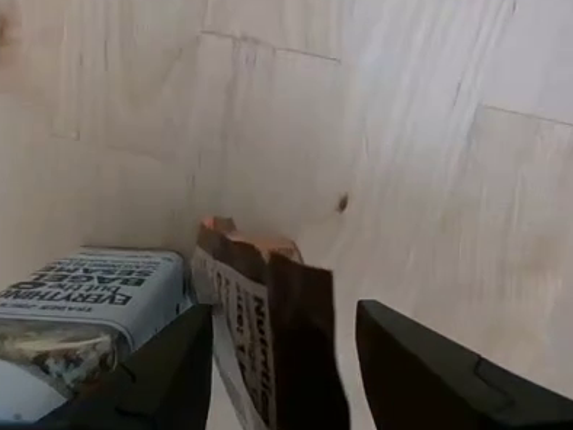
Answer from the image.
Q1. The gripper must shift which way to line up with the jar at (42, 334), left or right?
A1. Left.

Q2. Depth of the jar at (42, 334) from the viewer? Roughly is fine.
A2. 93 mm.

